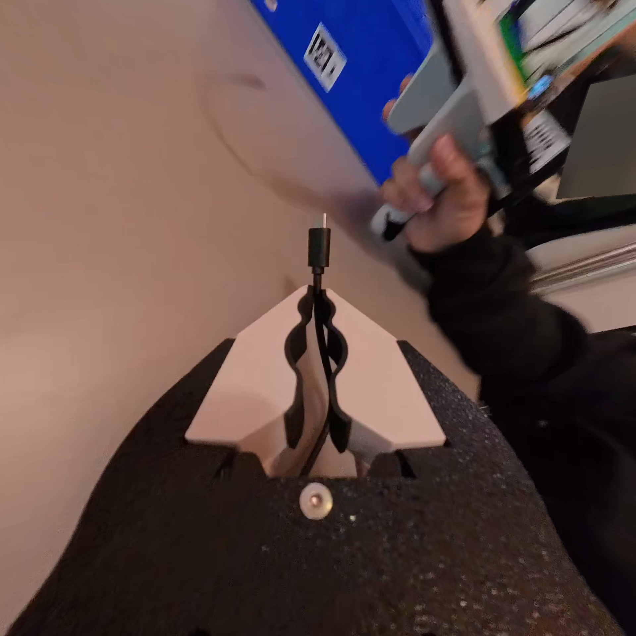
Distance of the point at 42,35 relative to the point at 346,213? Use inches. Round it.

9 in

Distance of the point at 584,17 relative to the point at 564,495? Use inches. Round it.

206 in

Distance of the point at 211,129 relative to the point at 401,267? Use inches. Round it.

9 in

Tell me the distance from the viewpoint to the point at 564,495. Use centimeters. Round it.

27 cm

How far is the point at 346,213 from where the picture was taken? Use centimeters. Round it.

27 cm

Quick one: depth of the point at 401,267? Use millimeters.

305 mm

